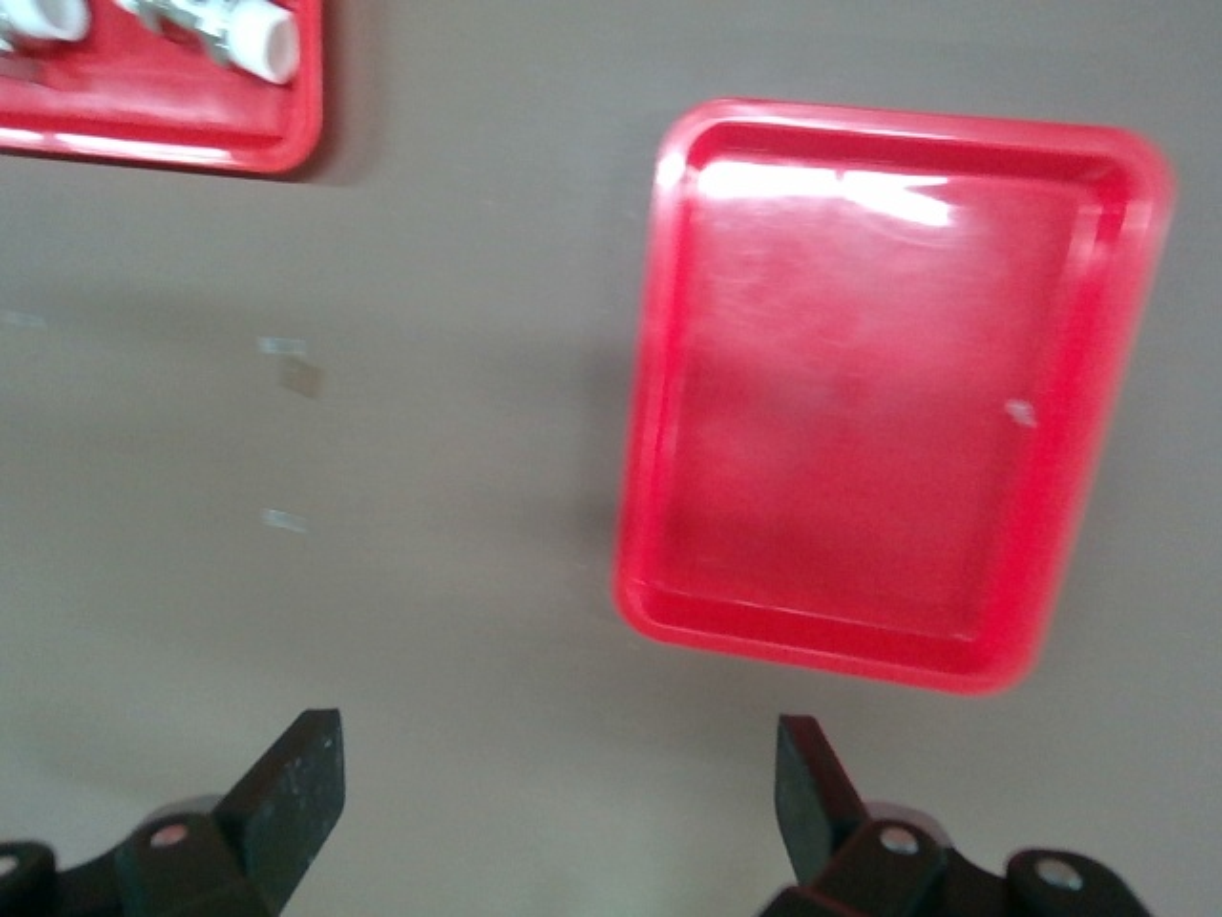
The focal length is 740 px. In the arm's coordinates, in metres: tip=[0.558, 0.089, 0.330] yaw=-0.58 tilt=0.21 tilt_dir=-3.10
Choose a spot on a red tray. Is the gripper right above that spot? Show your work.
Red tray: pixel (892, 297)
Where the gripper would land: (680, 434)
Error right in the picture ≈ 0.125 m
Error up in the picture ≈ 0.086 m
Picture right, in the arm's axes = (cos(yaw), sin(yaw)) = (cos(-0.58), sin(-0.58)) = (0.836, -0.548)
Picture up, in the arm's axes = (-sin(yaw), cos(yaw)) = (0.548, 0.836)
Move = error right · picture right + error up · picture up = 0.125 · (0.836, -0.548) + 0.086 · (0.548, 0.836) = (0.152, 0.003) m
New position = tip + move = (0.558, 0.089) + (0.152, 0.003) = (0.710, 0.092) m
Length of the move = √(0.152² + 0.003²) = 0.152 m
Lined up (within 0.02 m)? 0.152 ≥ 0.02, so no
